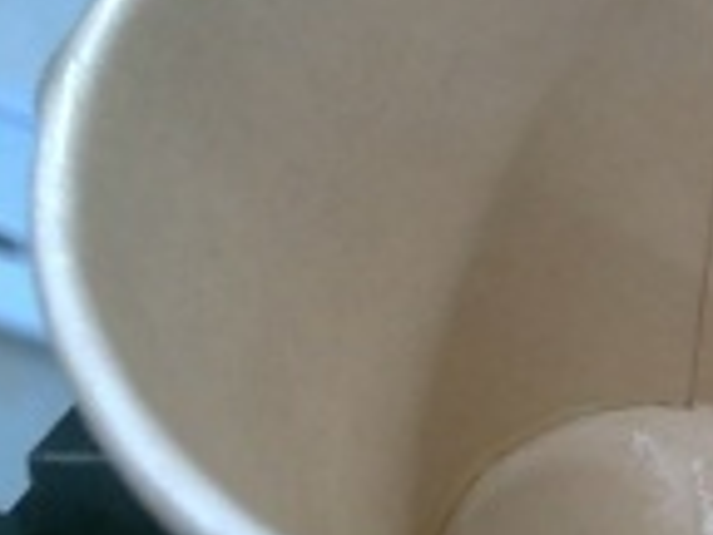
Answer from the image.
Question: What's the depth of the surface at (12, 294) in this frame? (in cm)
Answer: 17

Question: how far away is the surface at (17, 225) from the camera in this shot
(in cm)
Answer: 17

Question: Would the surface at (27, 32) be farther from the viewpoint than the surface at (7, 309)? Write 1 for yes and 0 for no.
Answer: 1

Question: Can you measure the surface at (17, 245) to the surface at (7, 309)? (in cm)
Answer: 1

Question: How far is the surface at (17, 245) from where the picture was taken? (in cm)
Answer: 17

Question: Please give distance of the surface at (27, 32) from the surface at (12, 294). (in cm)
Answer: 13

